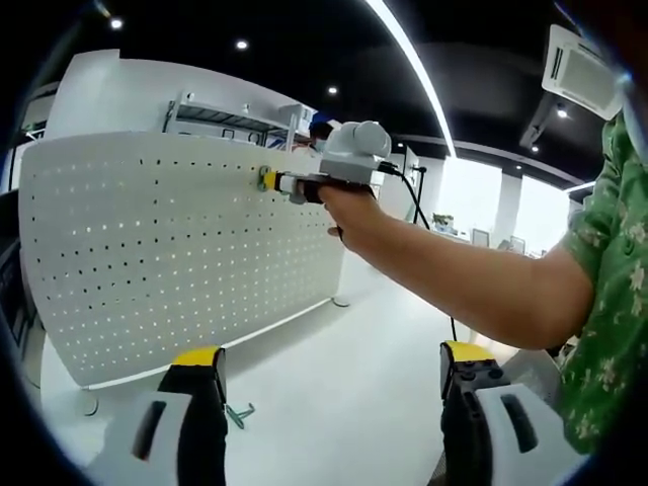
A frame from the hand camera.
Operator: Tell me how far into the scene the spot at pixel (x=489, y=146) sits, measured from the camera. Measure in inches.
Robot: 134.5 in.
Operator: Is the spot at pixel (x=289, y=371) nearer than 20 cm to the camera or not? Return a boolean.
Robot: False
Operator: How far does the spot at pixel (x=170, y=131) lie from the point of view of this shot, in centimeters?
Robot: 128.7 cm.
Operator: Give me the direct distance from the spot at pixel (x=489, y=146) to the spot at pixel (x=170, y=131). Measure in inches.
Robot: 220.4 in.
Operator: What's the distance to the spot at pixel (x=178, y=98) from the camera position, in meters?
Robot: 1.193 m.
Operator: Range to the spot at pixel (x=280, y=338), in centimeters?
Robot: 42.4 cm.
